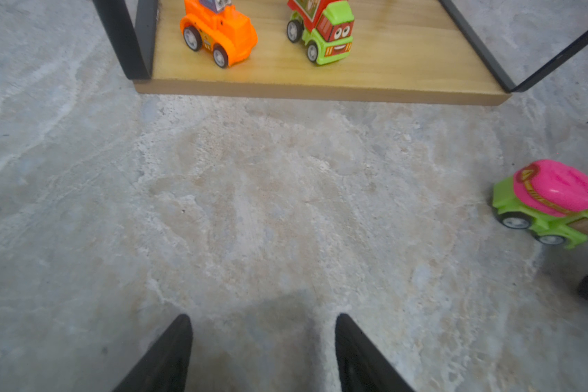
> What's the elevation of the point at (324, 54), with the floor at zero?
22 mm.
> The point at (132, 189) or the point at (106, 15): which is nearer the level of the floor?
The point at (132, 189).
